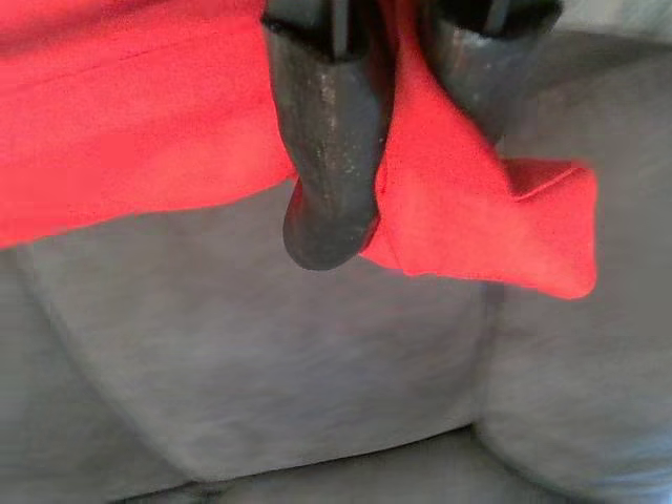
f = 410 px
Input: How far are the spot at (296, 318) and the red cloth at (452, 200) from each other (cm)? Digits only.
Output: 37.2
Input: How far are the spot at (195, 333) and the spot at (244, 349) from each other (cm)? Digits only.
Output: 5.2
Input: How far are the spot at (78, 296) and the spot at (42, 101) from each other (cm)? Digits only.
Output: 40.0
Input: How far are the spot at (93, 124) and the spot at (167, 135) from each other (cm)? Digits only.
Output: 1.4
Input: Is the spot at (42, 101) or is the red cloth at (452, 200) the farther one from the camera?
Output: spot at (42, 101)
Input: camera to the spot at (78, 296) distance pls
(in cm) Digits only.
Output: 41.5
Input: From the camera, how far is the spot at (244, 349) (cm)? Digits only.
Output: 43.8
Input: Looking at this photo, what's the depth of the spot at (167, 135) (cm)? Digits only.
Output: 8.4
